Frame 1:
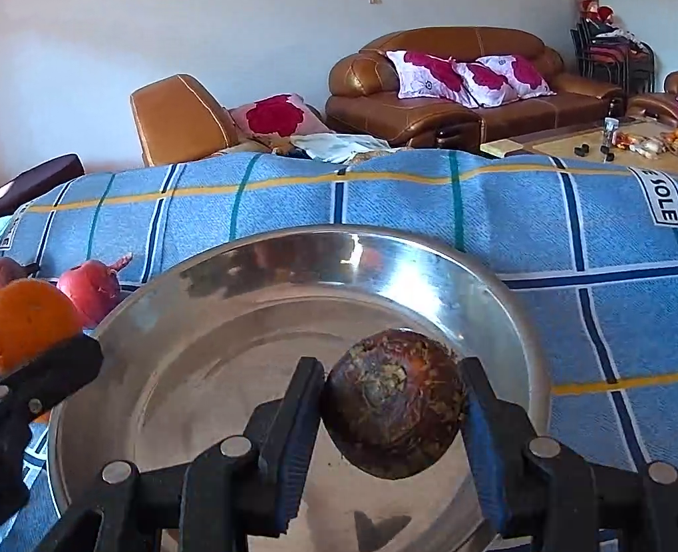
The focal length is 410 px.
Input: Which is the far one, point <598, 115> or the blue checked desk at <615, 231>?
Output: point <598, 115>
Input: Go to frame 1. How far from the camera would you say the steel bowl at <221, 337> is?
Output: around 244 mm
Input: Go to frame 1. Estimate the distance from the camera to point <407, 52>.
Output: around 2205 mm
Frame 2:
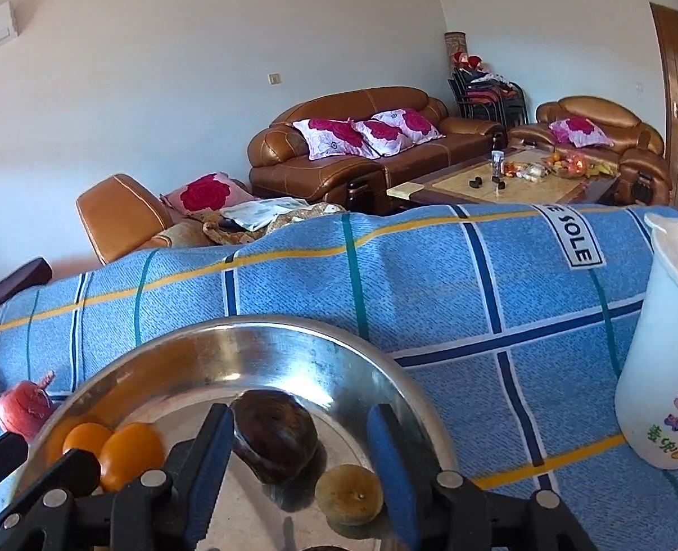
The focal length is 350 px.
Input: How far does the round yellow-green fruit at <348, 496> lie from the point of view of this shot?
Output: around 114 mm
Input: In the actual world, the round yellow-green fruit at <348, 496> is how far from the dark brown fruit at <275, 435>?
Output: around 42 mm
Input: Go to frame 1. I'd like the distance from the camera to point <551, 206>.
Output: around 236 mm
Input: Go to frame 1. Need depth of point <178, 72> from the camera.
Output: around 2062 mm
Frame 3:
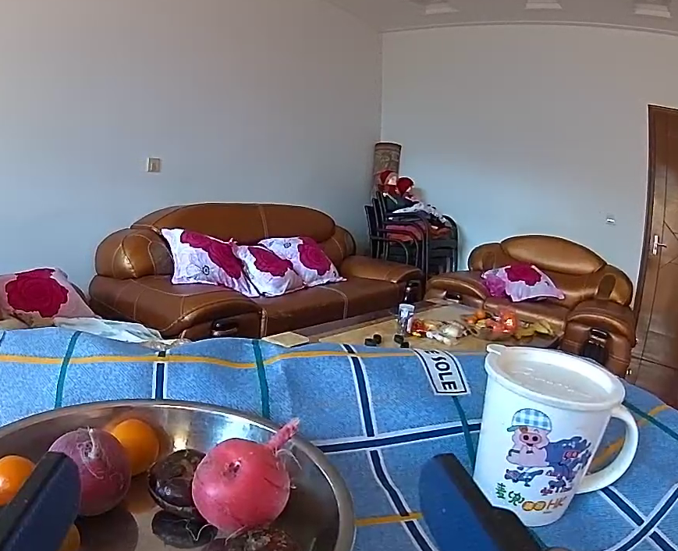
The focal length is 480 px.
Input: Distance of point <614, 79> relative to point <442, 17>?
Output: around 1666 mm
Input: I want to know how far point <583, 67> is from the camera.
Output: around 3564 mm
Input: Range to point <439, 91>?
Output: around 4362 mm
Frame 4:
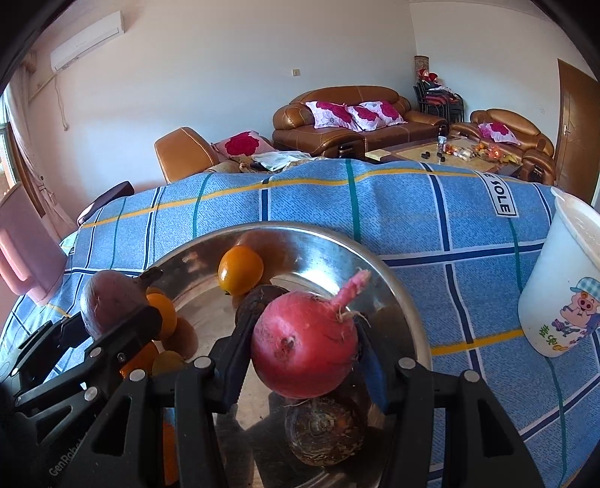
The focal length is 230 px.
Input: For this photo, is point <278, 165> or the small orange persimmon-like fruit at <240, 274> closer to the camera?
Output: the small orange persimmon-like fruit at <240, 274>
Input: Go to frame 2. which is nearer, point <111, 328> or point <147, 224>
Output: point <111, 328>
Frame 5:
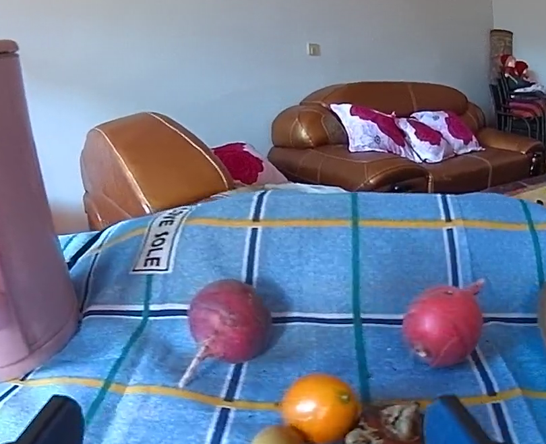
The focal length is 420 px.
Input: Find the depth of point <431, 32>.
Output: around 3272 mm
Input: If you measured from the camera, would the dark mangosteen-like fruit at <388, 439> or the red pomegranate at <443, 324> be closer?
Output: the dark mangosteen-like fruit
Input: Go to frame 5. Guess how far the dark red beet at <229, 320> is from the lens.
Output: around 232 mm
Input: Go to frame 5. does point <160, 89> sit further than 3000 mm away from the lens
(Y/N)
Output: N
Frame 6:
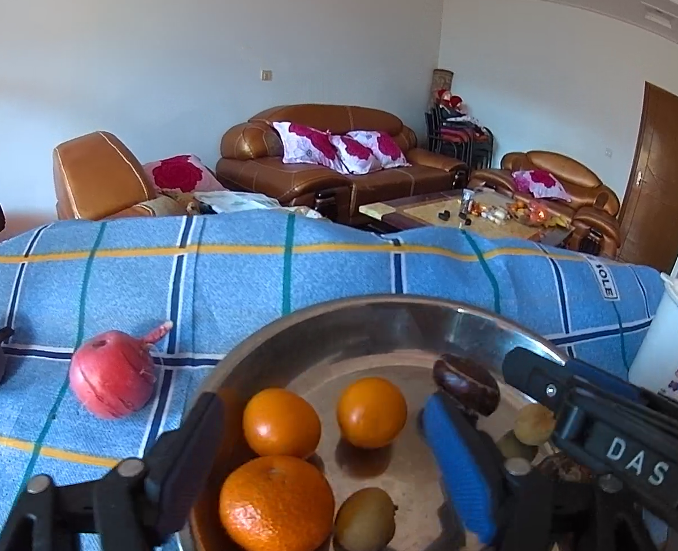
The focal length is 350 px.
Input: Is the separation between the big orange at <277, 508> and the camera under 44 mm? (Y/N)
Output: N
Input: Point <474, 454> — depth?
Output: around 77 mm
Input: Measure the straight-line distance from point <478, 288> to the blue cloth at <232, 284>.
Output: around 178 mm
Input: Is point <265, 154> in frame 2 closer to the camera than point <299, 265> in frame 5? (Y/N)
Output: N
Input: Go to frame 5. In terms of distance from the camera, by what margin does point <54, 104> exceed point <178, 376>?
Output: around 1749 mm
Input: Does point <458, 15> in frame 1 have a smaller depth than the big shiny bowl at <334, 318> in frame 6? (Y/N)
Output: N
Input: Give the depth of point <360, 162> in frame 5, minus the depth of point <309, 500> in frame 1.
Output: 1944 mm
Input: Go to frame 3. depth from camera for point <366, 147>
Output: around 4545 mm
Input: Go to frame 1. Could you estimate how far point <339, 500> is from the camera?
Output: around 151 mm
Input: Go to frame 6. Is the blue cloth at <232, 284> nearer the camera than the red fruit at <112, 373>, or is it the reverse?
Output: the red fruit
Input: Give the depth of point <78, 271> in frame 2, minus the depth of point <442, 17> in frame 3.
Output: -2126 mm
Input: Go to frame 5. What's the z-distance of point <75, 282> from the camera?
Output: around 348 mm
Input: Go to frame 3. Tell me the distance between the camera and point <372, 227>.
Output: around 4282 mm
